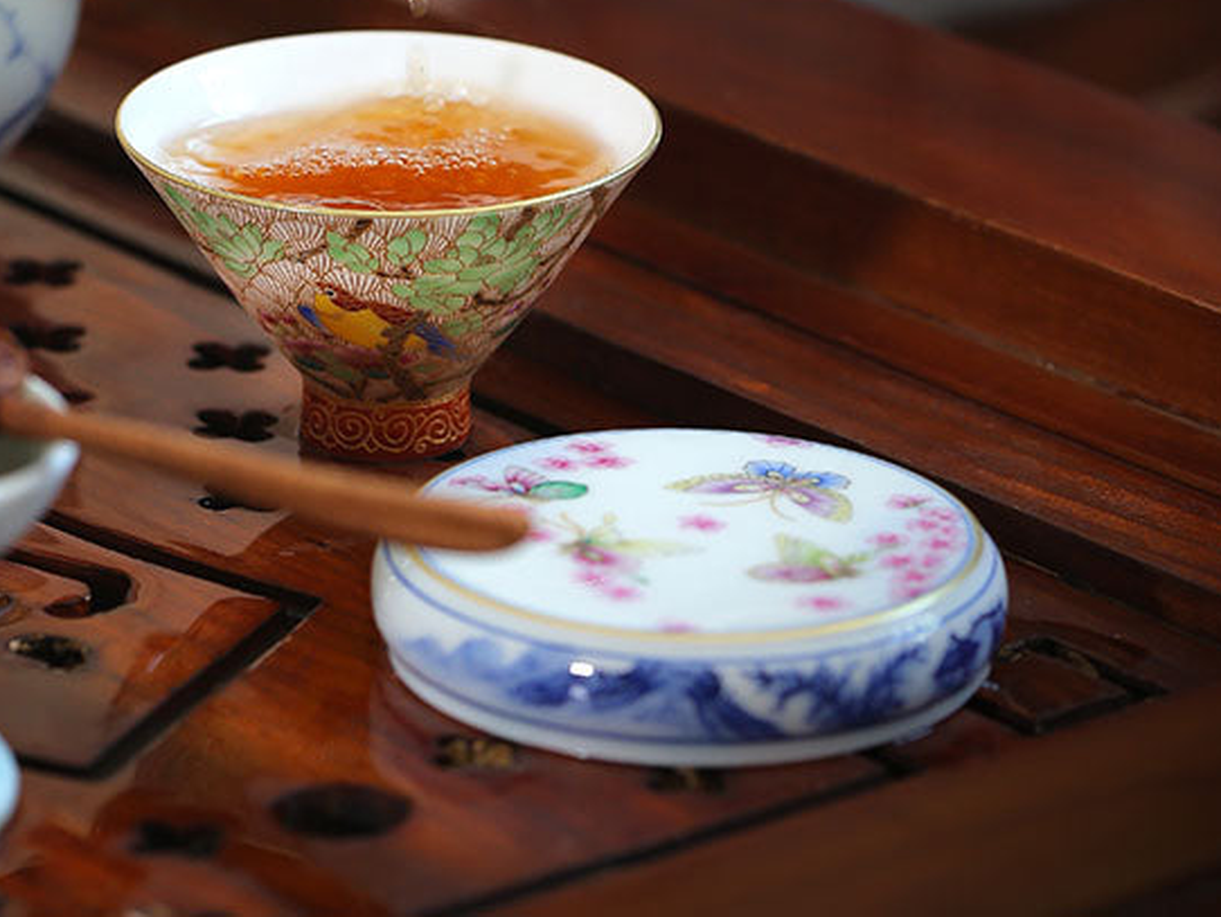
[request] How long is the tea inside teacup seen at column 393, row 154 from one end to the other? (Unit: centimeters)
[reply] 6.5
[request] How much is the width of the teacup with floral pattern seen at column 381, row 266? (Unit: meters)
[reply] 0.065
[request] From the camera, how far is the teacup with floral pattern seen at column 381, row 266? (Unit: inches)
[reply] 21.4
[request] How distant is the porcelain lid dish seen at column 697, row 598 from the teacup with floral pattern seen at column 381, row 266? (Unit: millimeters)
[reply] 74
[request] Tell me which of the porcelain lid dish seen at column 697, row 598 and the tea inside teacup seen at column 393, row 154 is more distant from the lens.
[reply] tea inside teacup
